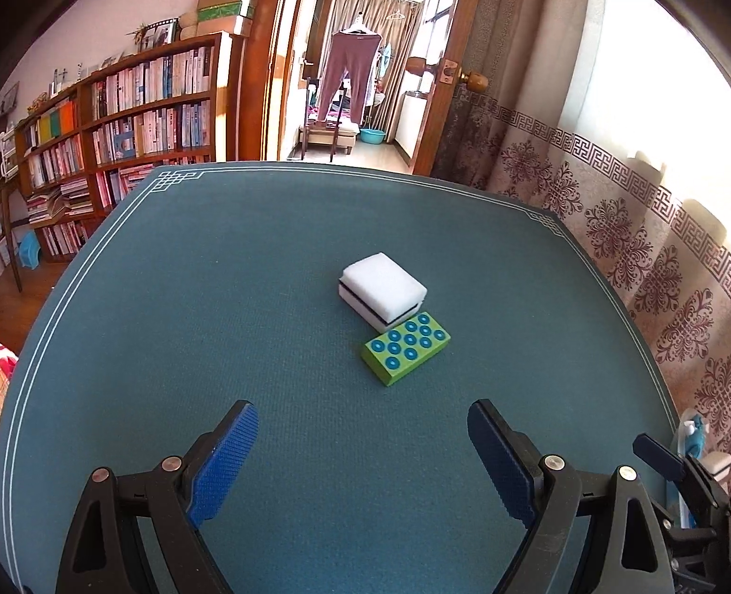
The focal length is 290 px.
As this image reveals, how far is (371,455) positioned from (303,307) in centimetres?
12.0

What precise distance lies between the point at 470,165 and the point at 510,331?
77.9 cm

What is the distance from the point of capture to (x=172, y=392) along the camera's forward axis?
5.92 inches

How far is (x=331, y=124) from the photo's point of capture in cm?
267.6

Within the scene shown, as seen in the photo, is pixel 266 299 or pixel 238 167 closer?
pixel 266 299

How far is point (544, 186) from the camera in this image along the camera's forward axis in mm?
585

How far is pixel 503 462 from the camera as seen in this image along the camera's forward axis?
7.3cm

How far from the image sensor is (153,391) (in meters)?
0.15

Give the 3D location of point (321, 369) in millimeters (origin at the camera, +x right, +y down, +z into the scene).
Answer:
(-29, 48, 186)

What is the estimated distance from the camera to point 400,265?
0.913 feet

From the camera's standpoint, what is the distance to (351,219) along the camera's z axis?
0.32 metres

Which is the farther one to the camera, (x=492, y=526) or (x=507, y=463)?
(x=492, y=526)

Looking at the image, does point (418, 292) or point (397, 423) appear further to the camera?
point (418, 292)

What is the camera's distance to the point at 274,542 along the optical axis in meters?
0.10

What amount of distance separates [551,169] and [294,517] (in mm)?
773

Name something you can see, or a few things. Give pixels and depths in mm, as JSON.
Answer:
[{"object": "tabletop", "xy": [222, 321], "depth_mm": 197}, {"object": "white sponge", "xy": [384, 290], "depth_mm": 207}, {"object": "green block", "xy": [405, 354], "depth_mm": 188}]

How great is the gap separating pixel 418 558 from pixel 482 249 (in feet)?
1.06

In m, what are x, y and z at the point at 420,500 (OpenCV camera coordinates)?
(0.032, 0.115, 0.134)
